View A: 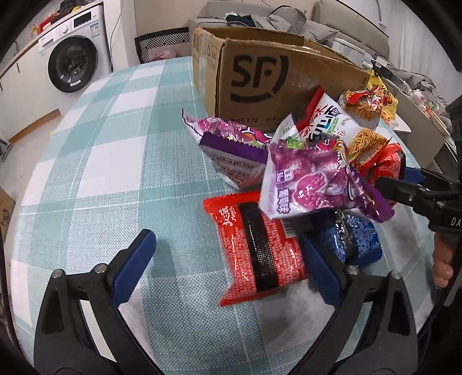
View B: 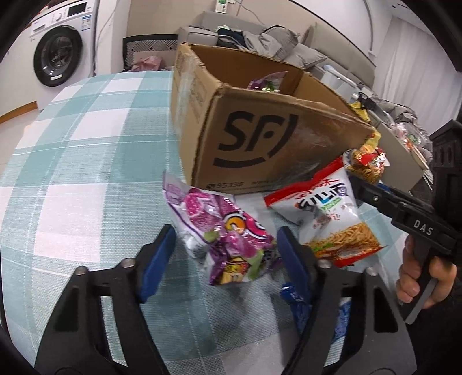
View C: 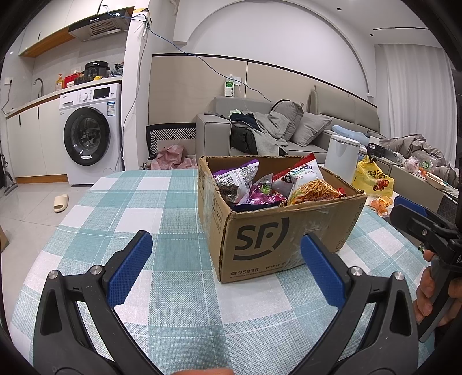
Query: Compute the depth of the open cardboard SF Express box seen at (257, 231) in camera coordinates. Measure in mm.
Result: Measured from the camera, the open cardboard SF Express box seen at (257, 231) is 165 millimetres away.
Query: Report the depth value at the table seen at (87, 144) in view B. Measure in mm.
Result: Relative to the camera, the table seen at (87, 144) in view B sits at a depth of 175 millimetres.
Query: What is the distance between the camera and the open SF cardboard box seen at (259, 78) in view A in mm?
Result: The camera's distance to the open SF cardboard box seen at (259, 78) in view A comes out to 149 millimetres.
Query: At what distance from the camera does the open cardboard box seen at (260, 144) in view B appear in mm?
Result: The camera depth at the open cardboard box seen at (260, 144) in view B is 125 millimetres.
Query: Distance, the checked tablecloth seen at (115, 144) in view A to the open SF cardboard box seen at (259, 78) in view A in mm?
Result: A straight line from the checked tablecloth seen at (115, 144) in view A to the open SF cardboard box seen at (259, 78) in view A would be 189 millimetres long.
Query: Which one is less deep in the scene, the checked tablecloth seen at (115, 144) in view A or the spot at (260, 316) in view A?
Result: Of the two, the checked tablecloth seen at (115, 144) in view A and the spot at (260, 316) in view A, the one nearest the camera is the spot at (260, 316) in view A.
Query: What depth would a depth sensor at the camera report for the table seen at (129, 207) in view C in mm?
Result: The photo places the table seen at (129, 207) in view C at a depth of 331 millimetres.
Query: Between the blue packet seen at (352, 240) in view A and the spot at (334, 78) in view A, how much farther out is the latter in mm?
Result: The difference in camera distance, the spot at (334, 78) in view A minus the blue packet seen at (352, 240) in view A, is 54 millimetres.
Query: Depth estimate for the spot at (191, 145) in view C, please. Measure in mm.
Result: The distance from the camera to the spot at (191, 145) in view C is 2138 millimetres.
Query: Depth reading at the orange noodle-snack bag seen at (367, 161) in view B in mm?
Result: The depth of the orange noodle-snack bag seen at (367, 161) in view B is 143 millimetres.
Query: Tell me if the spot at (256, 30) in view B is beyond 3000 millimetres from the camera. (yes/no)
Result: no
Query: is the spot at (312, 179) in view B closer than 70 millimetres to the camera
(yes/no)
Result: no
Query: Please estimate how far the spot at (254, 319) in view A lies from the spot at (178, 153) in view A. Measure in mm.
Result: The 3D distance between the spot at (254, 319) in view A and the spot at (178, 153) in view A comes to 176 millimetres.
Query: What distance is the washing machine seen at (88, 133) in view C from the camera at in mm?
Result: Judging by eye, the washing machine seen at (88, 133) in view C is 1193 millimetres from the camera.
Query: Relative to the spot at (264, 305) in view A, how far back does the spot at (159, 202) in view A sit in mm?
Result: Taking the spot at (264, 305) in view A as the reference, the spot at (159, 202) in view A is farther away by 47 millimetres.
